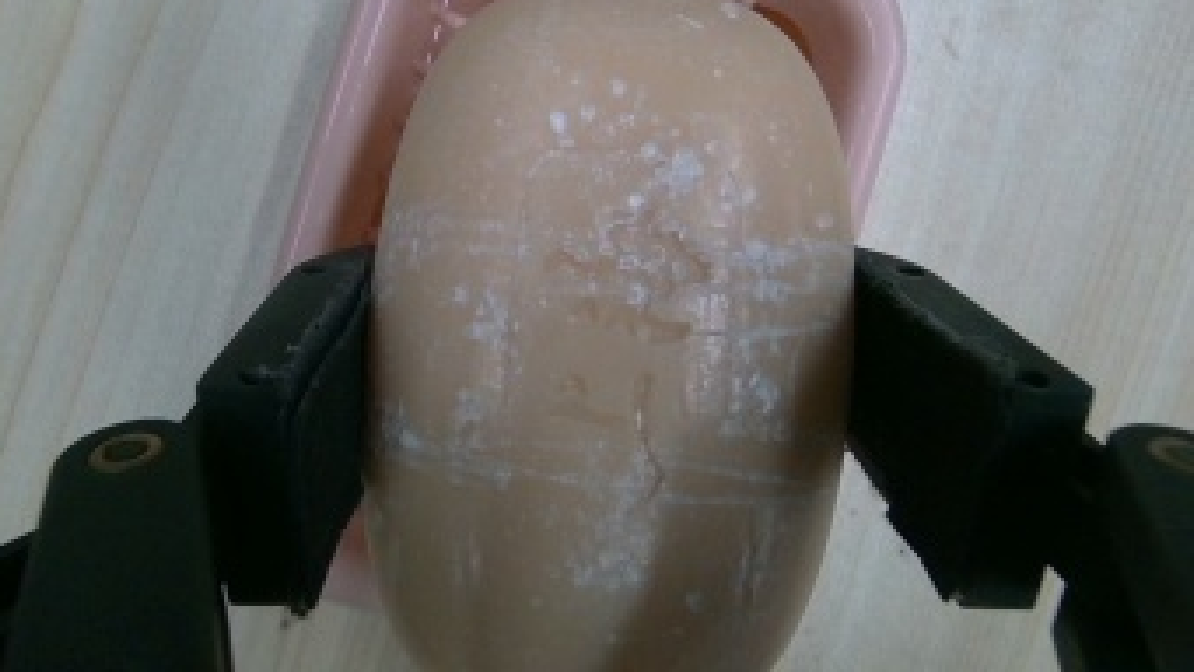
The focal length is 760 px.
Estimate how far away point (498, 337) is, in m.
0.074
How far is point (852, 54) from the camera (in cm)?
12.3
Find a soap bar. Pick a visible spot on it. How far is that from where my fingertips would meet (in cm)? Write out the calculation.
Where the fingertips would meet: pixel (600, 302), depth ≈ 11.4 cm
Soap bar: pixel (611, 292), depth ≈ 7.3 cm
Ahead = object depth - fingertip depth = 7.3 - 11.4 = -4.1 cm
Right of the fingertips ≈ -0.2 cm
Down from the fingertips ≈ -0.4 cm
Straight-line distance = √(ahead² + right² + down²) = √((-4.1)² + (-0.2)² + (-0.4)²) = 4.1 cm
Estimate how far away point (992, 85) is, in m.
0.148
